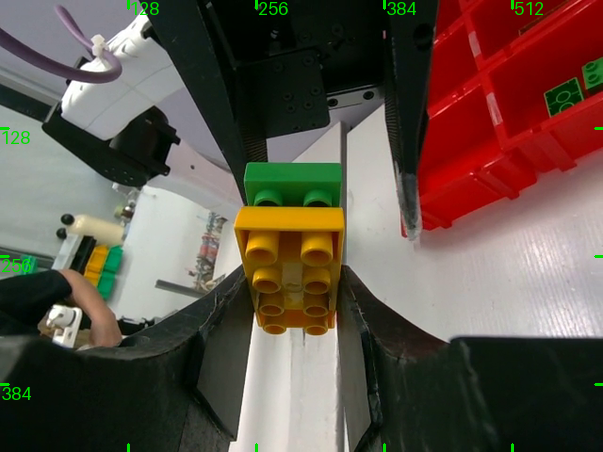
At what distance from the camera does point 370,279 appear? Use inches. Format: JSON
{"answer_in": 22.5}

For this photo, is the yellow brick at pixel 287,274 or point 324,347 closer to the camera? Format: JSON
{"answer": "yellow brick at pixel 287,274"}

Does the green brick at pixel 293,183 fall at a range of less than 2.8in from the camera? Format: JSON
{"answer": false}

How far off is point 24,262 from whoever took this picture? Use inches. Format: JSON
{"answer_in": 86.2}

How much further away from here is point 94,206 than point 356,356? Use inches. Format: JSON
{"answer_in": 97.0}

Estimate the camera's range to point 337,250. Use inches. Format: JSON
{"answer_in": 4.4}

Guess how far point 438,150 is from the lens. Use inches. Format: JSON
{"answer_in": 19.9}

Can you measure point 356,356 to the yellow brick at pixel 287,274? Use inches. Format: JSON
{"answer_in": 2.0}

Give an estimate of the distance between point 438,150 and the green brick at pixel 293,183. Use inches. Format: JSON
{"answer_in": 17.3}

